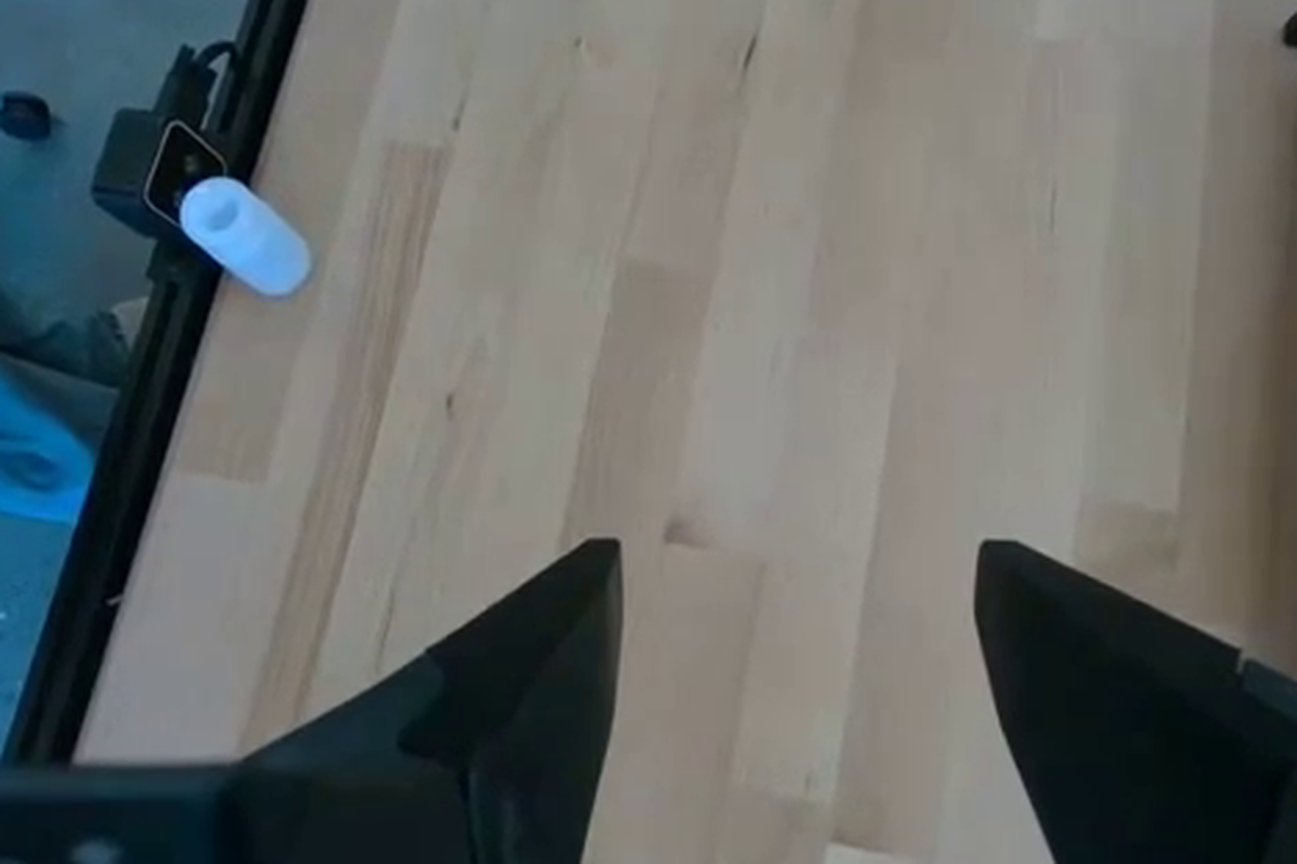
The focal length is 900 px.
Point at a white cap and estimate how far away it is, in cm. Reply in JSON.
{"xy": [230, 222], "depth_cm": 37.8}
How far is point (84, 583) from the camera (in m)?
0.40
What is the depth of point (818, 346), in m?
0.43
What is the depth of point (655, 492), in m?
0.41
